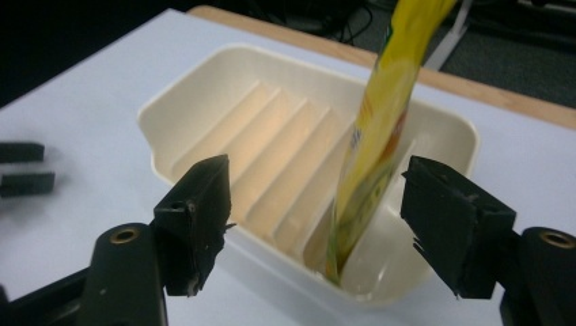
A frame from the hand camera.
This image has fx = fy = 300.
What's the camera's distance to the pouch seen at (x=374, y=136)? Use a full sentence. Measured from the camera, the pouch seen at (x=374, y=136) is 14.5 cm away.
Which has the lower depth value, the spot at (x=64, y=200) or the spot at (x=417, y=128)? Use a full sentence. In the comparison between the spot at (x=64, y=200) and the spot at (x=417, y=128), the closer to the camera is the spot at (x=417, y=128).
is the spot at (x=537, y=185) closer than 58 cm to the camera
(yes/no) yes
